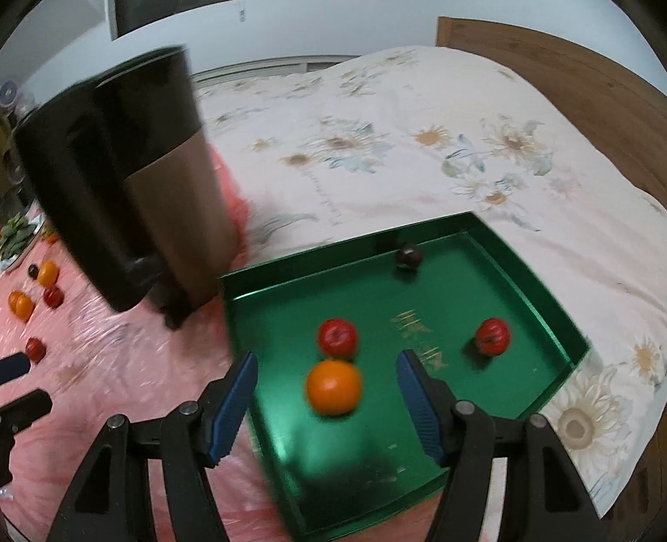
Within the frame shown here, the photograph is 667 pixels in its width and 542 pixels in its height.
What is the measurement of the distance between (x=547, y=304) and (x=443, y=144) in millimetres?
374

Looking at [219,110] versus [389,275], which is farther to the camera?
[219,110]

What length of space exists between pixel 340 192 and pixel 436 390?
30.6 centimetres

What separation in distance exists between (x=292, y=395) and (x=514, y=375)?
193mm

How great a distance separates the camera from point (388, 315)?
233 mm

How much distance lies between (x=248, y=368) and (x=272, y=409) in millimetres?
95

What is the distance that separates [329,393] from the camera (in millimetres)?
156

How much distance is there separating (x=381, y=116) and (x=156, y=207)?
21.99 inches

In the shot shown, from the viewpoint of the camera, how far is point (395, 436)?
160 millimetres

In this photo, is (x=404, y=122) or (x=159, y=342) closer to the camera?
(x=159, y=342)

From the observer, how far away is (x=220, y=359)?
19.7 cm

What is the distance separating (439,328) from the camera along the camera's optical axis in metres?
0.22

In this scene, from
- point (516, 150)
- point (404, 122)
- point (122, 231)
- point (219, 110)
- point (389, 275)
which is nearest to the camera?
point (122, 231)

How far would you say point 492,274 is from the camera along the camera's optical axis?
26.9cm

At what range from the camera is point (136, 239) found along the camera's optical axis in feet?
0.53

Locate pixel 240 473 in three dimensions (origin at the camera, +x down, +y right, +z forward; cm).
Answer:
(13.7, -6.3, 13.5)

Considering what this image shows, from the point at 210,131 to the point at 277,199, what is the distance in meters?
0.40

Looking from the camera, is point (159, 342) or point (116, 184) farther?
point (159, 342)

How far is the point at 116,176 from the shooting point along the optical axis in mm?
124

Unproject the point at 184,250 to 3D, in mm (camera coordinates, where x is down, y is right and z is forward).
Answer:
(-19, -129, 206)

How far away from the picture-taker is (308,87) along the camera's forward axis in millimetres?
810

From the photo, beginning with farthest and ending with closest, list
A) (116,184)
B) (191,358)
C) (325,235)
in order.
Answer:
(325,235)
(191,358)
(116,184)

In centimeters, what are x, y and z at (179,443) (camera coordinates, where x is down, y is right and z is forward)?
(4.7, -4.2, 5.3)
